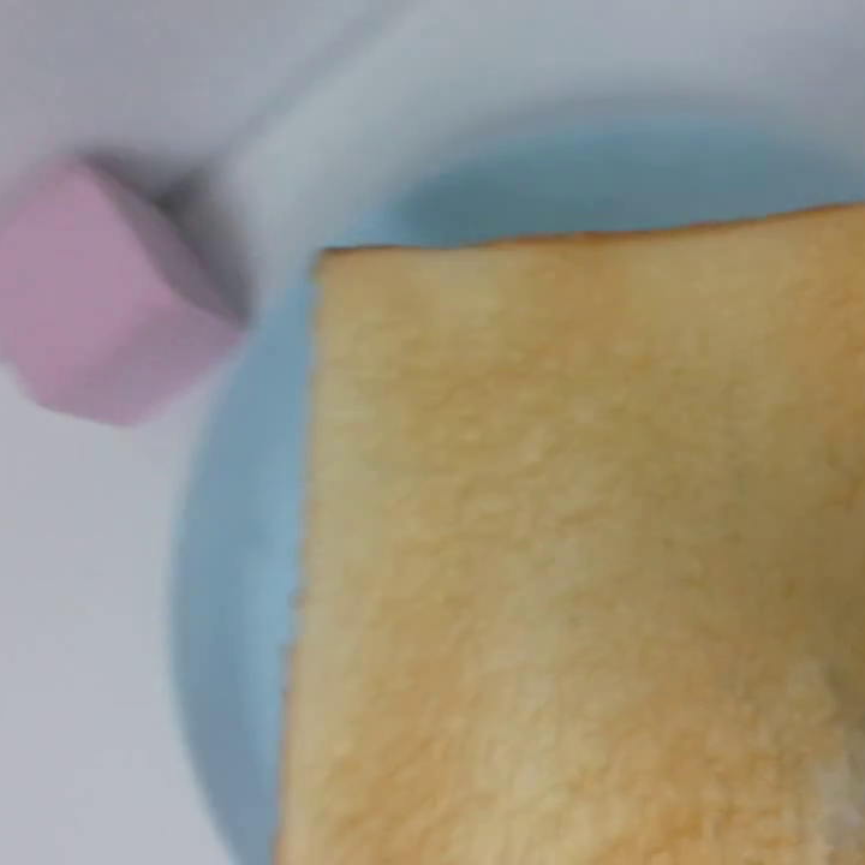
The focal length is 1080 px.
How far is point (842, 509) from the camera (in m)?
0.115
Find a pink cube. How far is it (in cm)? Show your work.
Location: (107, 316)
Endpoints: (5, 359), (176, 234)
Size in the image = √((176 − 5)² + (359 − 234)²) = 212 px
True size ≈ 4.0 cm
Depth = focal length × true size ÷ size in the image = 1080 × 4.0 ÷ 212 = 20.4 cm
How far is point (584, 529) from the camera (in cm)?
12.3
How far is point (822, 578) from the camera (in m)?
0.115
